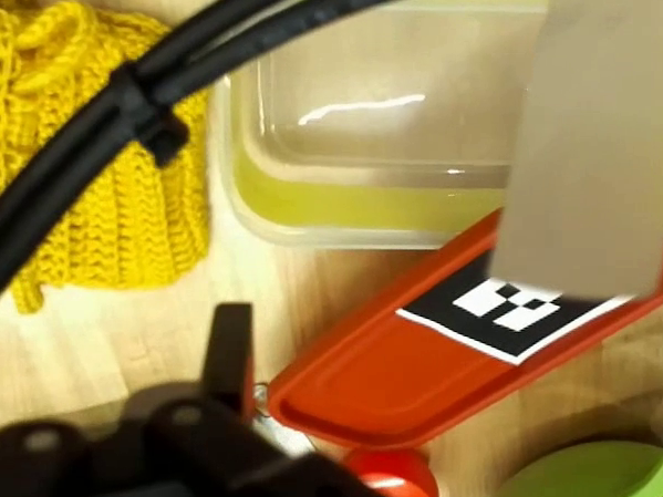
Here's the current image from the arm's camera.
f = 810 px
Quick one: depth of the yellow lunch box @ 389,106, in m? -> Depth: 0.414 m.
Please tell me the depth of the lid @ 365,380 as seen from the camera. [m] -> I'd say 0.471 m.
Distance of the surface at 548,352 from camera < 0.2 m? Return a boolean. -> false
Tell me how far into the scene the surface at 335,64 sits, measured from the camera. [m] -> The surface at 335,64 sits about 0.404 m away.
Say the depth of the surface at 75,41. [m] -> Depth: 0.353 m.
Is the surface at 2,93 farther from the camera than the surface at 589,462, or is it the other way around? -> I'd go with the surface at 589,462.
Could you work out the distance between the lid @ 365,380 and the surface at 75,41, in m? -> roughly 0.242 m
